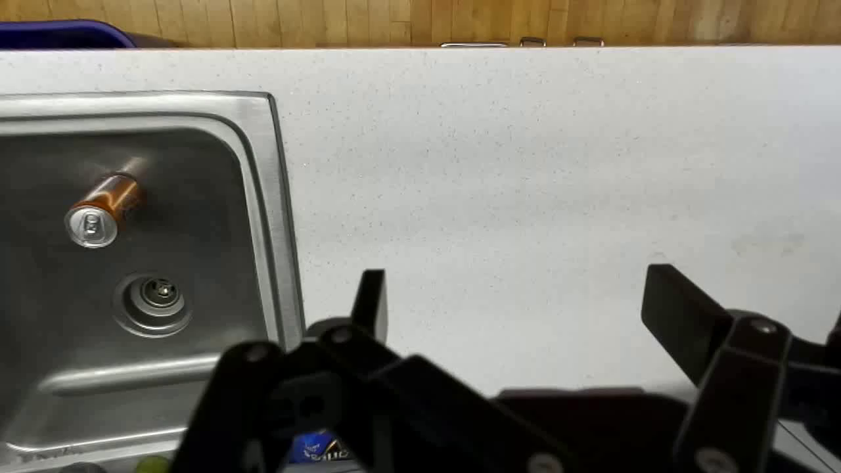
Input: The silver metal lid: how wide?
(1) 11.3 cm
(2) 5.7 cm
Output: 2
Input: What's the depth to the silver metal lid?
(1) 56.3 cm
(2) 531.9 cm
(3) 251.6 cm
(4) 119.0 cm
Output: 1
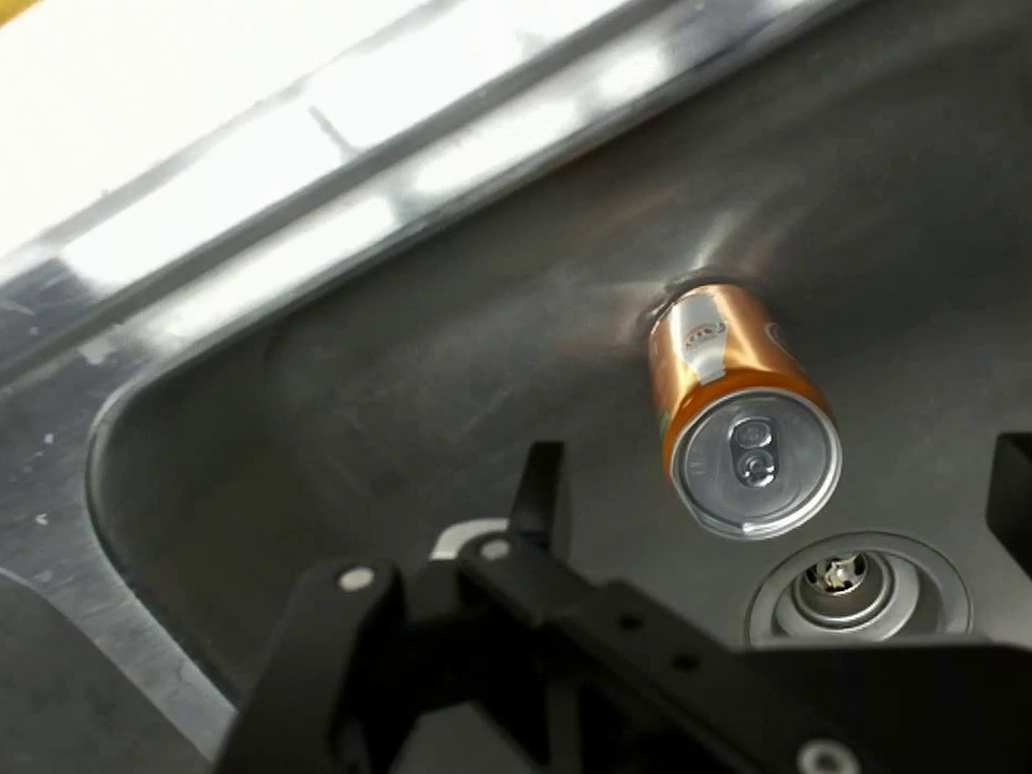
Input: What's the depth to the silver metal lid?
(1) 14.5 cm
(2) 25.4 cm
(3) 44.4 cm
(4) 8.3 cm
Output: 2
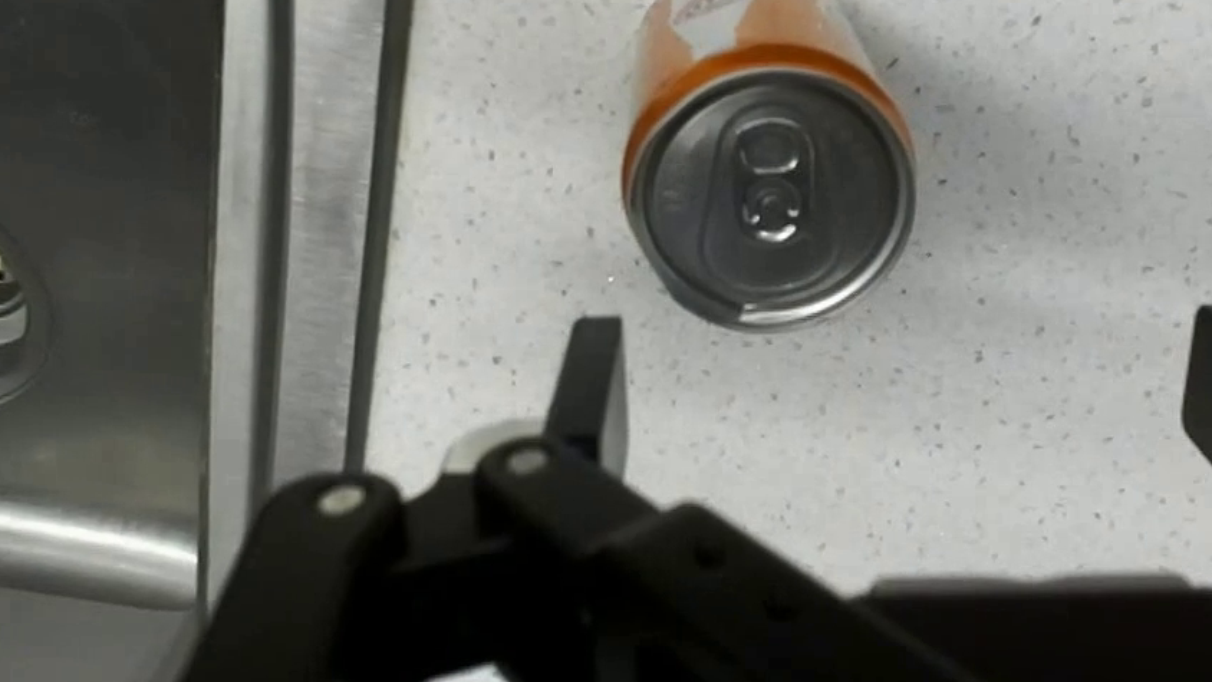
Input: What's the depth to the silver metal lid?
(1) 19.5 cm
(2) 31.4 cm
Output: 1
